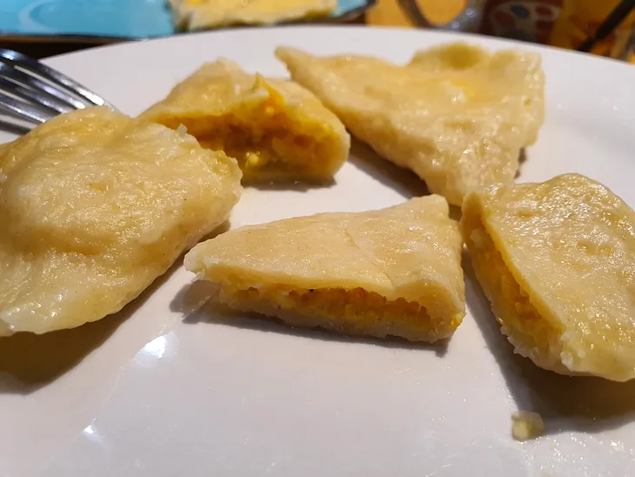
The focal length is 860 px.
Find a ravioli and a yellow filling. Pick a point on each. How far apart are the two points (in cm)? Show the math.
Ravioli: at (346, 272), depth ≈ 18.2 cm
Yellow filling: at (341, 310), depth ≈ 18.6 cm
Offset across the image ≈ 0.8 cm
Depth offset = 18.6 − 18.2 = 0.4 cm
Straight-line distance = √(offset across the image² + depth offset²) = √(0.8² + 0.4²) = 0.9 cm
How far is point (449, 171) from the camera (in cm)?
21.8
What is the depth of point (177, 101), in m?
0.225
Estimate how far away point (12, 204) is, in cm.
18.5
